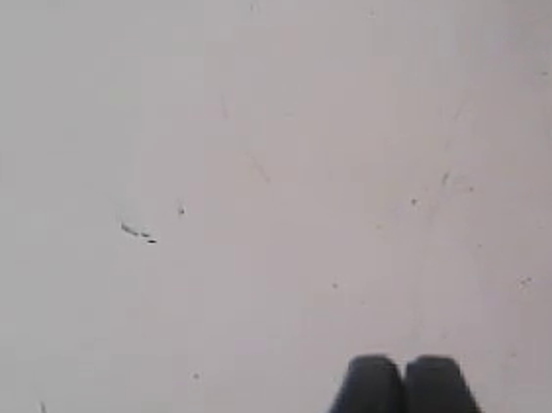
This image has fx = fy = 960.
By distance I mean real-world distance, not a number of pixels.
<question>Say how far pixel (478, 114) is from pixel (547, 327). Tell me briefly.</question>
<answer>They're about 10.0 cm apart.</answer>
<question>Say how far pixel (96, 235) is from pixel (204, 69). Tell me briefly.</question>
<answer>They're about 9.0 cm apart.</answer>
<question>Say how far pixel (28, 45) is from pixel (419, 92). Tell me briefly.</question>
<answer>They're about 15.2 cm apart.</answer>
<question>Please tell me the depth of pixel (547, 327) as seen from the camera. Tell me briefly.</question>
<answer>Roughly 28.7 cm.</answer>
